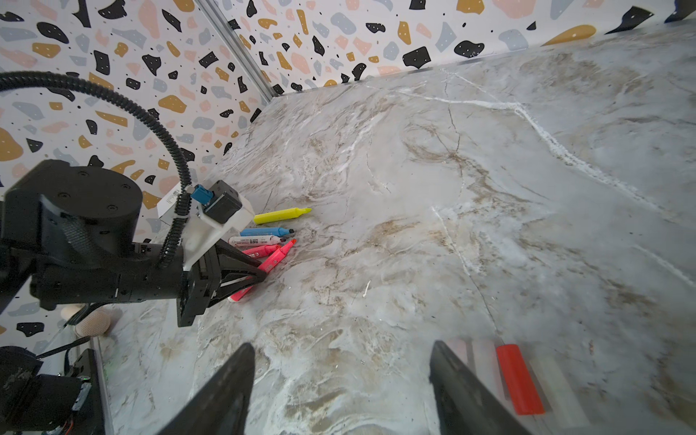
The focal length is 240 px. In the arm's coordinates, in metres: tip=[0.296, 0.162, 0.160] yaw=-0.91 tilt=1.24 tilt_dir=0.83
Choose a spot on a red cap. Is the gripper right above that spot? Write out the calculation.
Red cap: at (518, 378)
Where the gripper would land: (426, 406)
Offset right in the image ≈ 0.067 m
Offset up in the image ≈ 0.010 m
Image right, in the arm's axes = (cos(yaw), sin(yaw)) = (cos(-0.91), sin(-0.91)) = (0.614, -0.790)
Image up, in the arm's axes = (-sin(yaw), cos(yaw)) = (0.790, 0.614)
Move = offset right * image right + offset up * image up = 0.067 * (0.614, -0.790) + 0.010 * (0.790, 0.614) = (0.049, -0.047) m
Goal = tip + move = (0.296, 0.162) + (0.049, -0.047) = (0.345, 0.115) m
Distance to move = sqrt(0.049^2 + (-0.047)^2) = 0.068 m
Lined up (within 0.02 m)? 0.068 >= 0.02, so no
